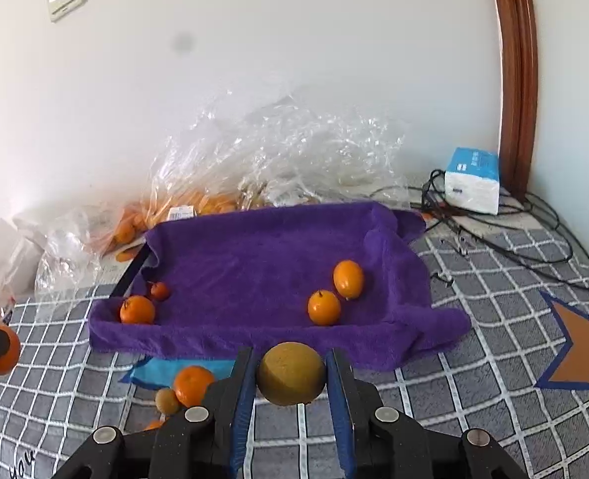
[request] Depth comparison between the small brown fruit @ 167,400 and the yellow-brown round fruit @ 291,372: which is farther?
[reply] The small brown fruit
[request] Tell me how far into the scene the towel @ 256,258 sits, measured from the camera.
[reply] Around 38.5 cm
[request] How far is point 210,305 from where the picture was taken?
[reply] Around 32.7 cm
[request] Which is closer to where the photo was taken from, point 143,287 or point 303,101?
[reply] Point 143,287
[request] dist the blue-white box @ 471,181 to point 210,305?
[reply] Around 39.7 cm
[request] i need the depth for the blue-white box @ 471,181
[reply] Around 39.6 cm
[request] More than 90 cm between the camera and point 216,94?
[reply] Nope
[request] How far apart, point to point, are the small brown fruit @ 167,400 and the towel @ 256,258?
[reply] Around 20.8 cm
